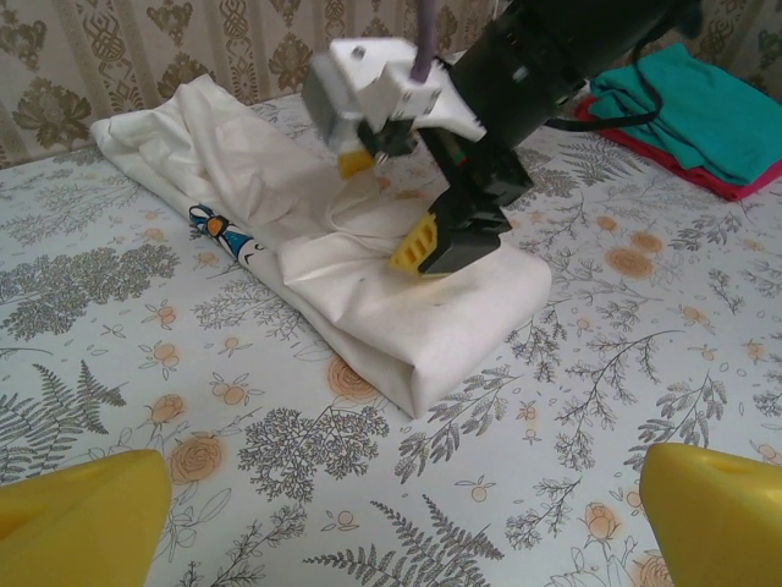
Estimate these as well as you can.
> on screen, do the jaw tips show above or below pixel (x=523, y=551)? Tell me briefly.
In the photo, the jaw tips are above pixel (x=523, y=551).
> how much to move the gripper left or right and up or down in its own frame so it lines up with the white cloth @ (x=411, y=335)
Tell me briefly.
It's 0.7cm to the right and 7.2cm down.
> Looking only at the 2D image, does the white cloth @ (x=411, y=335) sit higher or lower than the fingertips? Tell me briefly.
The white cloth @ (x=411, y=335) is higher in the 2D image.
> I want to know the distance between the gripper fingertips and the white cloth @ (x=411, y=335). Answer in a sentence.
From the fingertips, the distance to the white cloth comes to 18.6cm.
